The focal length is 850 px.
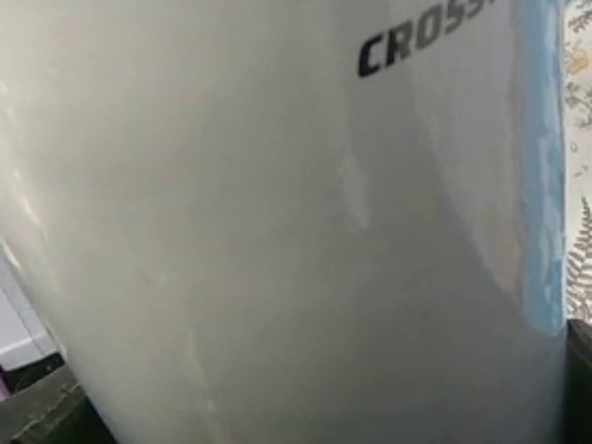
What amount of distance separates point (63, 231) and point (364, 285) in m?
0.025

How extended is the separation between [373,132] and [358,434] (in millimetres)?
34

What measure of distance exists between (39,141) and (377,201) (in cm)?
2.6

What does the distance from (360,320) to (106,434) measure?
5.5cm

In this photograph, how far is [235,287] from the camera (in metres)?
0.071

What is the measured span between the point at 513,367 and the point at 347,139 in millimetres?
39

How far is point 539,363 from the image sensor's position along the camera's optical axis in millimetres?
95

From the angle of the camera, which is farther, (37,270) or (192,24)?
(37,270)

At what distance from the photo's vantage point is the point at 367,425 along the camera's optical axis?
8.3 centimetres

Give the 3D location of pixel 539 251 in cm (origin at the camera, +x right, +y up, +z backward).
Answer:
(2.5, -0.3, -8.4)

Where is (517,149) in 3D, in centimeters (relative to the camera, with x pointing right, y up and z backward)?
(2.0, 0.6, -7.4)

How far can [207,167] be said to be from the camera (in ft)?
0.206

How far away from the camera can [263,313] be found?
7.3cm

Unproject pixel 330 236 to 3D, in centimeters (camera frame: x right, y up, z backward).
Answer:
(0.3, -0.1, -6.9)

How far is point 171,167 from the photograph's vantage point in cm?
6.3

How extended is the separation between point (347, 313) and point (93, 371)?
0.102ft

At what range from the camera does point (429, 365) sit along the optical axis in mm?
81

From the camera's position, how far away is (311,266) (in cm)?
7.0

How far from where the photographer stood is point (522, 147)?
0.074 meters
